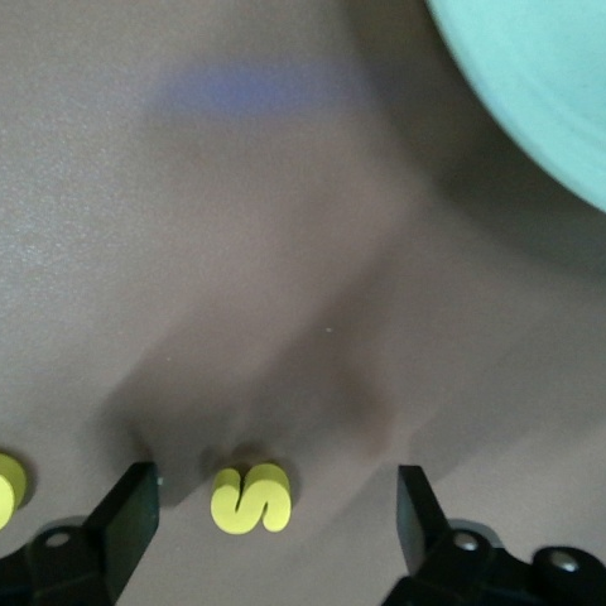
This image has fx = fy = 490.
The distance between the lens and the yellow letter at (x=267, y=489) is 15 cm.
